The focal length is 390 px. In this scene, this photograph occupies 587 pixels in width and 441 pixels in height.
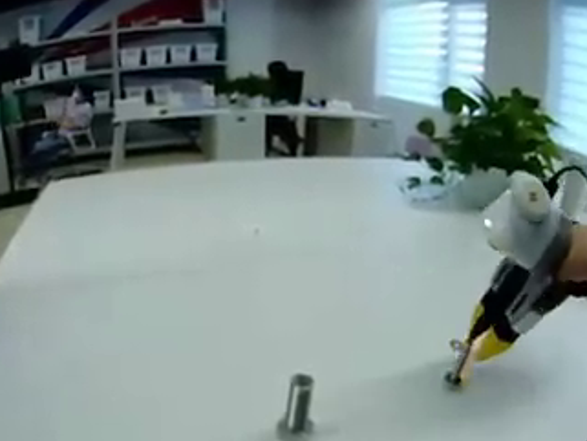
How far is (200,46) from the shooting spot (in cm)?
513.8

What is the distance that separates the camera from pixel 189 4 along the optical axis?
5.01 m

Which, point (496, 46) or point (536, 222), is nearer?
point (536, 222)

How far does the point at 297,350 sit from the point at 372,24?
4.84 m

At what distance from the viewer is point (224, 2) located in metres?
5.09

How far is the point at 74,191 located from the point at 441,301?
0.96 meters

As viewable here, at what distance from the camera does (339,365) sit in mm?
403

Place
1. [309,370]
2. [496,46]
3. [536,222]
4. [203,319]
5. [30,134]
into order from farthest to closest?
[30,134] → [496,46] → [203,319] → [309,370] → [536,222]

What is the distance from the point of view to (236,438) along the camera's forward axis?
29.8 centimetres

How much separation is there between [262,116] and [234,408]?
3.07 metres

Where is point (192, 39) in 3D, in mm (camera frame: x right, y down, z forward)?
(-1325, -2705, 5106)

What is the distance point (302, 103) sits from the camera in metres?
4.12

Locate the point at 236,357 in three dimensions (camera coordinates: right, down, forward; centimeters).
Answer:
(-6.0, 14.9, 40.1)

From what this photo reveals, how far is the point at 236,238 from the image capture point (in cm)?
69.1

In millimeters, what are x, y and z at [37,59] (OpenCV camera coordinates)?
(-3473, -2561, 4376)

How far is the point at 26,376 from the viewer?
1.078 ft

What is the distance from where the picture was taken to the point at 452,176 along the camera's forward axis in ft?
3.31

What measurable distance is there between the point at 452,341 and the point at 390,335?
0.287 feet

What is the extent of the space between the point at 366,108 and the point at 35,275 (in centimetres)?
461.4

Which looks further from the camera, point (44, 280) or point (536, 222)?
point (44, 280)

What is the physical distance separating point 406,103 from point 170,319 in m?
4.00

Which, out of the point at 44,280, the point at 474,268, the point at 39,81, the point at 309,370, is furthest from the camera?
the point at 39,81

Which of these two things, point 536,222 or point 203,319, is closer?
point 536,222
